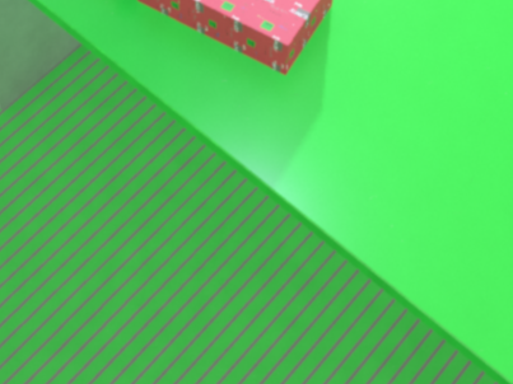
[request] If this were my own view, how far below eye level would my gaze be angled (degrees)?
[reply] 67
